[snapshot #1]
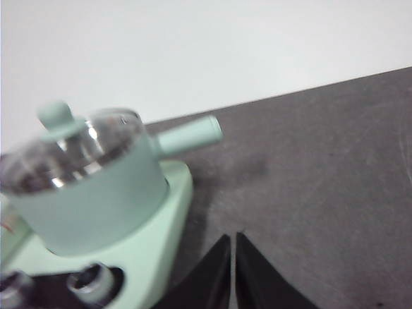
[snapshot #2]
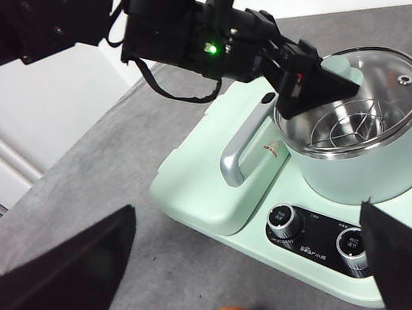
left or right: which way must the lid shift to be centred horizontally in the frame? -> left
